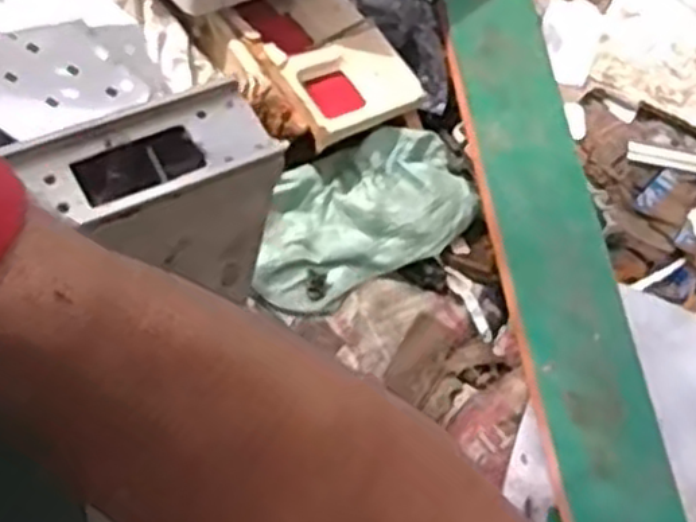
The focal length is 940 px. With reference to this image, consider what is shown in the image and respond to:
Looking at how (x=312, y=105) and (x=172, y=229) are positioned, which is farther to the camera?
(x=312, y=105)

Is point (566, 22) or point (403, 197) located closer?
point (403, 197)

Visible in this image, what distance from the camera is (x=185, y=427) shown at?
0.234 m

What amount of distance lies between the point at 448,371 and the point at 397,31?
63.4 centimetres

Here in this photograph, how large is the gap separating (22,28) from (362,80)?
0.567 m

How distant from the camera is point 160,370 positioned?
0.222 m

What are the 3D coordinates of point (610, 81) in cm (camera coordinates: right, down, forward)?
(52.2, -35.7, 184.7)

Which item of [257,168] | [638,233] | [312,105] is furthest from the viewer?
[638,233]

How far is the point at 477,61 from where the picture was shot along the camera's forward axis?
1.764 metres

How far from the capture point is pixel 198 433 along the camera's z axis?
238mm

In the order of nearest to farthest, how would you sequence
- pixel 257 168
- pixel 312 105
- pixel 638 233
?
pixel 257 168 < pixel 312 105 < pixel 638 233

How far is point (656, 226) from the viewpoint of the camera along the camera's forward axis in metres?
1.776

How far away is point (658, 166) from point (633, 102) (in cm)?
13.7

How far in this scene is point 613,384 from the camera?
5.191 feet

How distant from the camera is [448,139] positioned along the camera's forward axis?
1.761 m

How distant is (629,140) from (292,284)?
2.394 ft

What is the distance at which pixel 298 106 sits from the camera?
1574mm

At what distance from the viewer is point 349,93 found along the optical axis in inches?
63.77

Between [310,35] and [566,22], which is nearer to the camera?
[310,35]

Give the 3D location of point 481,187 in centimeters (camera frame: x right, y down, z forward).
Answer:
(24.9, -13.7, 174.5)

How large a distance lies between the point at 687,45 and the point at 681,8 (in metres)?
0.093

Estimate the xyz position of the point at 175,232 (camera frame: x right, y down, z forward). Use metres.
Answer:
(-0.072, -0.012, 0.393)

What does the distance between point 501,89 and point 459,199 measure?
0.240 metres
